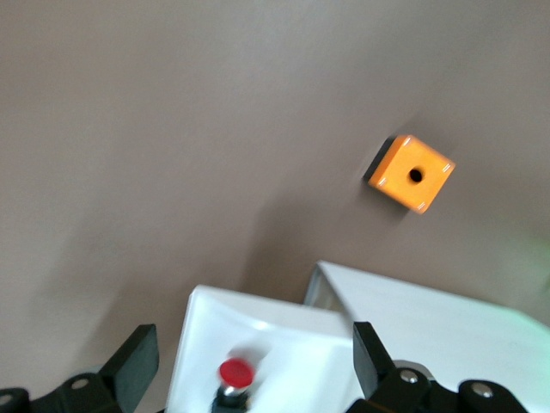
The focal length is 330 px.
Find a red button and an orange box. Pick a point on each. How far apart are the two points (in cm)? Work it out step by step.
Red button: at (235, 372), depth ≈ 34.0 cm
Orange box: at (411, 172), depth ≈ 43.3 cm
Gap across the image ≈ 30.6 cm
Depth gap = 43.3 − 34.0 = 9.3 cm
Total distance = √(gap across the image² + depth gap²) = √(30.6² + 9.3²) = 32.0 cm
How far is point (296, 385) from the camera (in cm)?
36.4
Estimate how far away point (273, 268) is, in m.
0.501
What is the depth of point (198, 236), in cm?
48.3
